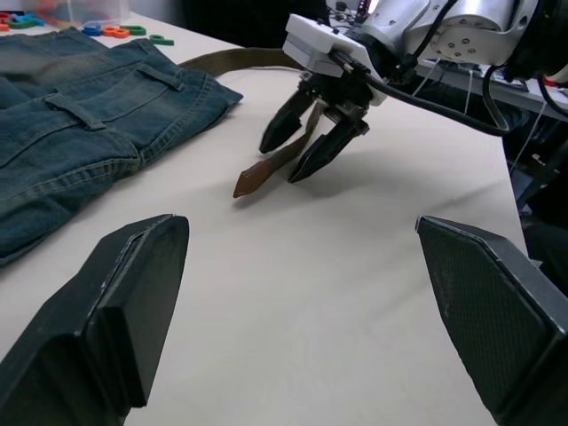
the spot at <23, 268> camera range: 19.3 cm
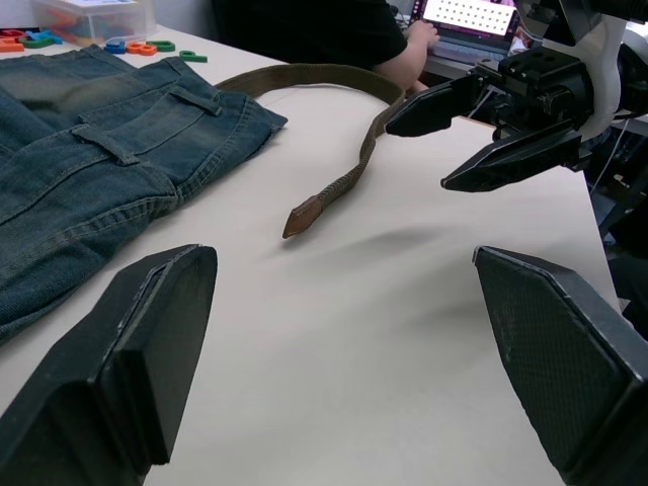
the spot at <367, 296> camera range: 24.3 cm
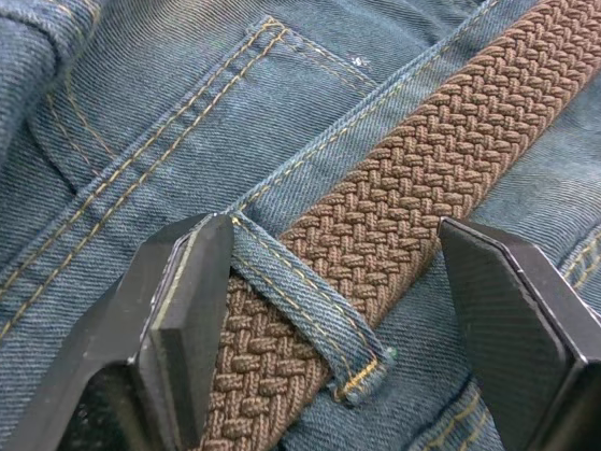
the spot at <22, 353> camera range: 8.0 cm
